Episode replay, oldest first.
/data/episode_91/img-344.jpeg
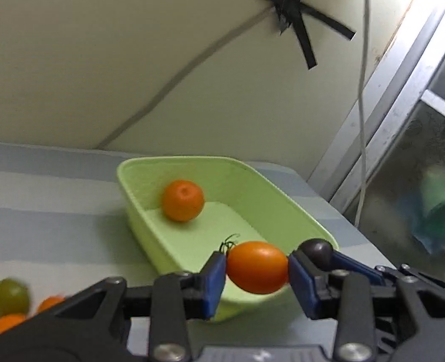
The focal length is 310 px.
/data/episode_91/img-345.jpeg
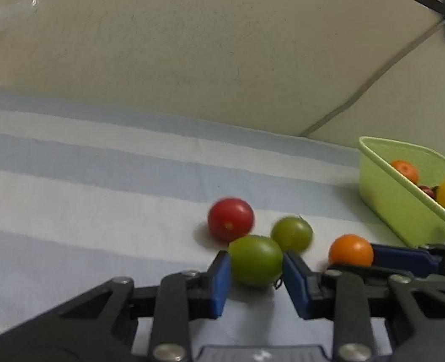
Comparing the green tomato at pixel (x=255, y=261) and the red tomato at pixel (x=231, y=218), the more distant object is the red tomato.
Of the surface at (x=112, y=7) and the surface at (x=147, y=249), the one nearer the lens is the surface at (x=147, y=249).
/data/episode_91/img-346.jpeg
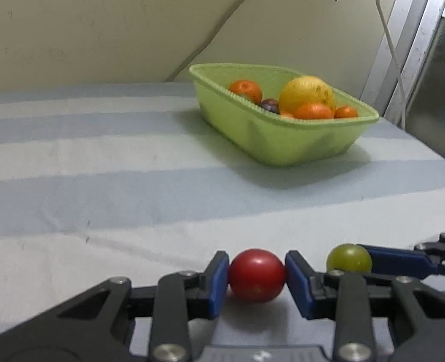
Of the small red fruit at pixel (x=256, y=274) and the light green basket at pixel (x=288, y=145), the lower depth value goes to the small red fruit.
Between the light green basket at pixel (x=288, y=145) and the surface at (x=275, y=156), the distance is 18 mm.
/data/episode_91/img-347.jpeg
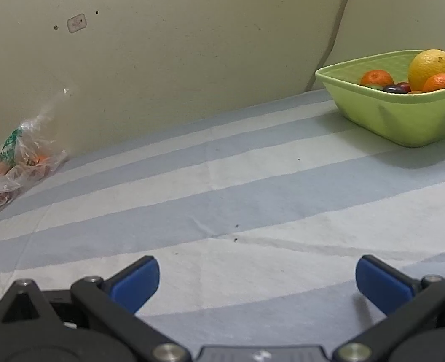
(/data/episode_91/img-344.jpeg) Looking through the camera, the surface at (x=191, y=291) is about 106 mm away.
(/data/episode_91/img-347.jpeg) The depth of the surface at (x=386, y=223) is 181 mm.
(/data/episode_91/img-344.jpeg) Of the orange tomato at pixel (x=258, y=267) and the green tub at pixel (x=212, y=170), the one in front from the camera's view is the orange tomato.
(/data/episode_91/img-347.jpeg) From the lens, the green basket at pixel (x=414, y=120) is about 220 mm away.
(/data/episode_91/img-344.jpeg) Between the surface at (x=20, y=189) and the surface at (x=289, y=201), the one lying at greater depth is the surface at (x=289, y=201).
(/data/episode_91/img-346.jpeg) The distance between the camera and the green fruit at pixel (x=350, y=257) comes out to 167 mm.
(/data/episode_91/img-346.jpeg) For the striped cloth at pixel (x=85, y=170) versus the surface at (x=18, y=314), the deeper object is the striped cloth at pixel (x=85, y=170).
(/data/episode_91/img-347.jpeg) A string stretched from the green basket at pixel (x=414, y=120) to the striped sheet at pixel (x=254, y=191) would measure 148 mm.
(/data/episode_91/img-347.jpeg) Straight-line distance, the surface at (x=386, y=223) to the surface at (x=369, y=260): 72 mm.
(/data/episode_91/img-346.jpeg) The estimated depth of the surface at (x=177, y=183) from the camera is 247 mm.
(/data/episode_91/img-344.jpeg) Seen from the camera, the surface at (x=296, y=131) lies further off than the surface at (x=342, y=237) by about 121 mm.
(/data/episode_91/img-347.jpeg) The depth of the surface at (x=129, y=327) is 71 mm.
